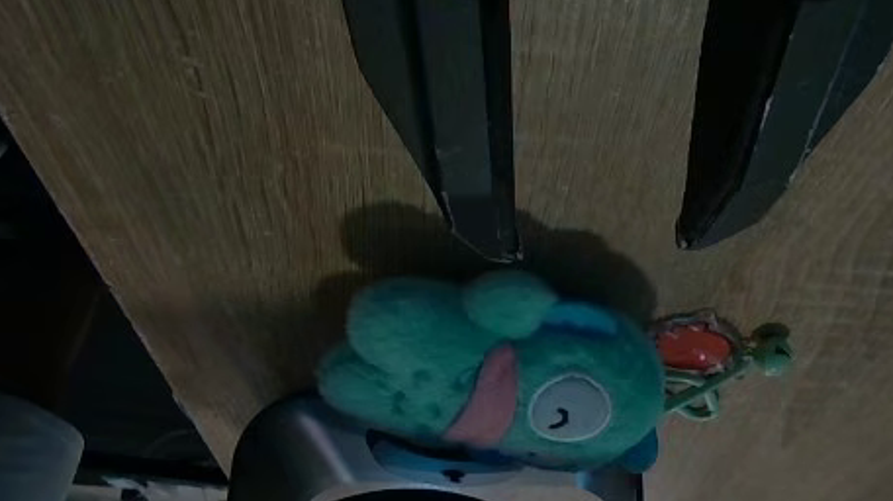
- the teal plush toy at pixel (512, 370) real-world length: 9.3 centimeters
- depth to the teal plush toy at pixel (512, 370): 21.5 centimeters
